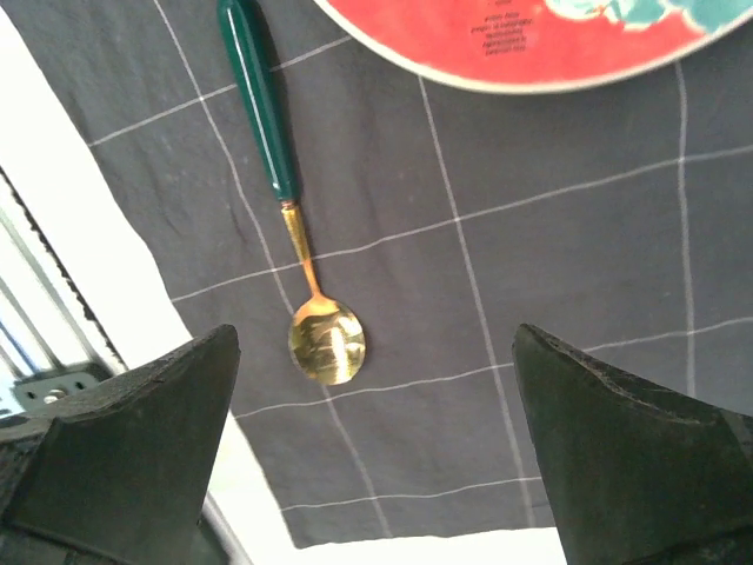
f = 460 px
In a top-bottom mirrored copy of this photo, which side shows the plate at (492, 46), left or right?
Right.
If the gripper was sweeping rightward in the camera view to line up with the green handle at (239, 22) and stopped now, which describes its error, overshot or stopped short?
Overshot.
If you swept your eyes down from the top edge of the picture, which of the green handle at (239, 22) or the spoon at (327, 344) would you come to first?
The green handle.
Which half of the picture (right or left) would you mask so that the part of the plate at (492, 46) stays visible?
Left.
